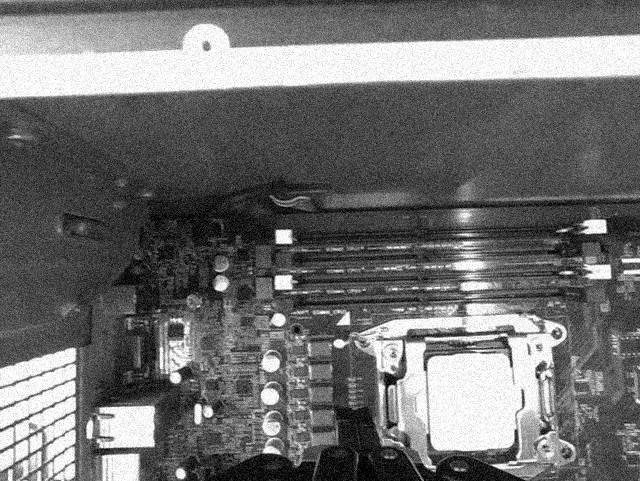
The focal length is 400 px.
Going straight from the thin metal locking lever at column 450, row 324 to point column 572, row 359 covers 62 millimetres.
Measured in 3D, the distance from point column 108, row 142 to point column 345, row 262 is 121 millimetres.
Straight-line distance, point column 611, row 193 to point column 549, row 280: 48 millimetres.
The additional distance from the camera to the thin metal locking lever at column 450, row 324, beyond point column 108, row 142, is 95 millimetres.
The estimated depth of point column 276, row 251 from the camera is 190 millimetres.
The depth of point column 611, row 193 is 181 millimetres.
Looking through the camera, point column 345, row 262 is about 192 millimetres away.
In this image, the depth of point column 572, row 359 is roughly 190 millimetres.
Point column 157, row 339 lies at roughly 189 millimetres from the camera.
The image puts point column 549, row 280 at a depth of 190 millimetres.
